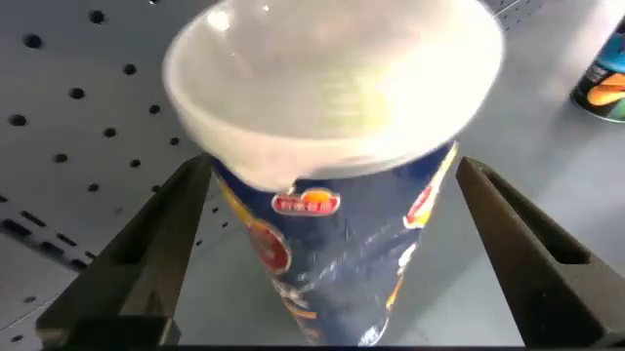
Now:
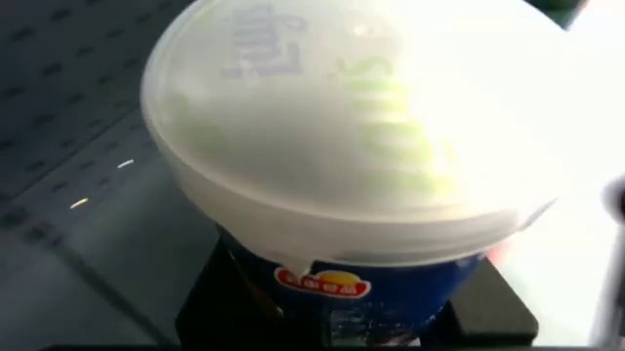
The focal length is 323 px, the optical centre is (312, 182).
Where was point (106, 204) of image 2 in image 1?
[196, 266]
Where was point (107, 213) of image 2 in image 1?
[195, 278]
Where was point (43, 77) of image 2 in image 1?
[165, 144]
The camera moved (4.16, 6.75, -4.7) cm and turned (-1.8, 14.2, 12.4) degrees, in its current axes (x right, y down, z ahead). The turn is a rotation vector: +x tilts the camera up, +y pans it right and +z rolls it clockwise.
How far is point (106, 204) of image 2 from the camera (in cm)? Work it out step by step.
Match in image 1: (196, 266)
Lens distortion: small
Corrected for the turn = (196, 266) rotated by (1.8, -14.2, -12.4) degrees = (120, 300)
Parallax in y = 300 - 204 = 96 px
Pixels from centre = 300 - 182 = 118 px
Depth = (focal length * move down - pixels from centre * move ahead) / parallax = (323 * 6.75 - 118 * (-4.7)) / 96 = (2180.25 - (-554.6)) / 96 = 2734.85 / 96 = 28.5 cm
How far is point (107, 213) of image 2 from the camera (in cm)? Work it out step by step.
Match in image 1: (195, 278)
Lens distortion: small
Corrected for the turn = (195, 278) rotated by (1.8, -14.2, -12.4) degrees = (123, 313)
Parallax in y = 313 - 213 = 100 px
Pixels from centre = 313 - 182 = 131 px
Depth = (focal length * move down - pixels from centre * move ahead) / parallax = (323 * 6.75 - 131 * (-4.7)) / 100 = (2180.25 - (-615.7)) / 100 = 2795.95 / 100 = 28.0 cm
